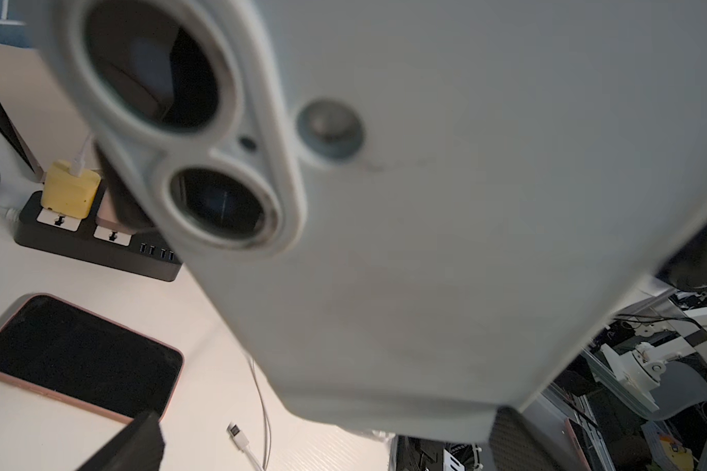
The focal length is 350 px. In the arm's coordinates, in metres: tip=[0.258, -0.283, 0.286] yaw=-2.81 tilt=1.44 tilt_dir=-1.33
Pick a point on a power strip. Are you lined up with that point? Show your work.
Power strip: at (100, 246)
Going straight down, the gripper lands: below the image
Error right in the image ≈ -0.119 m
Error up in the image ≈ 0.230 m
Image right, in the arm's axes = (cos(yaw), sin(yaw)) = (cos(-2.81), sin(-2.81)) = (-0.946, -0.326)
Image up, in the arm's axes = (-sin(yaw), cos(yaw)) = (0.326, -0.946)
Move = error right * image right + error up * image up = -0.119 * (-0.946, -0.326) + 0.230 * (0.326, -0.946) = (0.188, -0.179) m
Goal = tip + move = (0.258, -0.283) + (0.188, -0.179) = (0.446, -0.462) m
Length of the move = sqrt(0.188^2 + (-0.179)^2) = 0.260 m
Lined up (within 0.02 m)? 0.260 >= 0.02, so no
